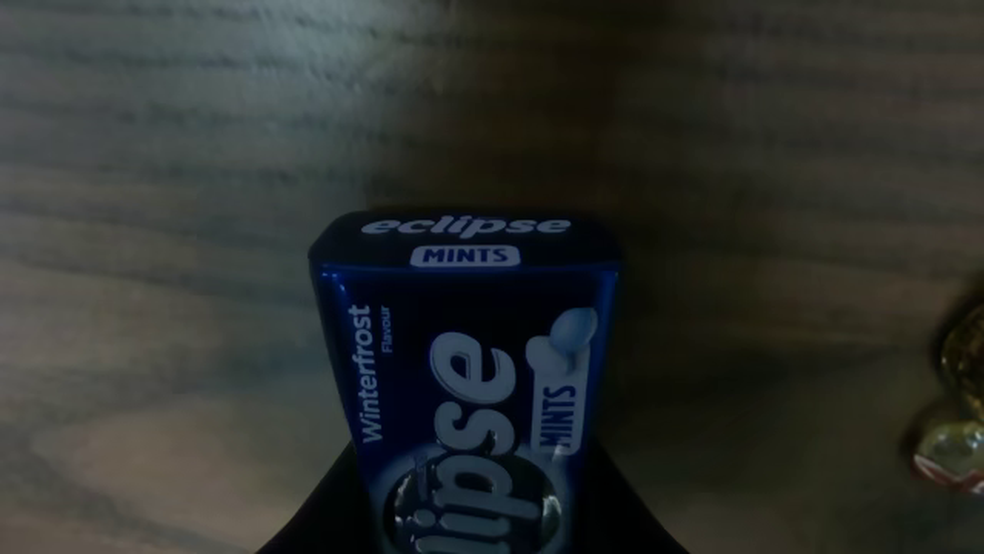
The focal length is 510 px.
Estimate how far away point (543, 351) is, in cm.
6.4
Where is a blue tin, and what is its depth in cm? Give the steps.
Pixel: (468, 383)
Edge pixels: (337, 381), (598, 381)
Span in the image = 598 − 337 = 261 px
Physical span ≈ 3.4 cm
Depth = focal length × physical span ÷ span in the image = 510 × 3.4 ÷ 261 = 6.6 cm
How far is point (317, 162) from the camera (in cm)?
7.8
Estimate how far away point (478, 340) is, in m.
0.064
